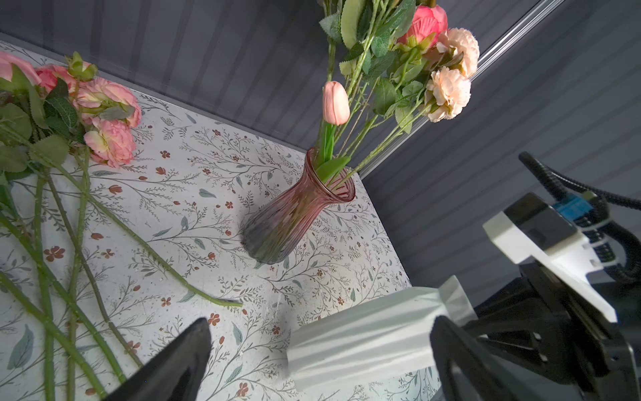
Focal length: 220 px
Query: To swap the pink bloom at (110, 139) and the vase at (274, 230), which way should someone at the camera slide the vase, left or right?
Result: Left.
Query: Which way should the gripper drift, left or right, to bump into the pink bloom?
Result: Left.
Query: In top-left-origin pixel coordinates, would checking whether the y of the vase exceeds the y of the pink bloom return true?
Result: Yes.
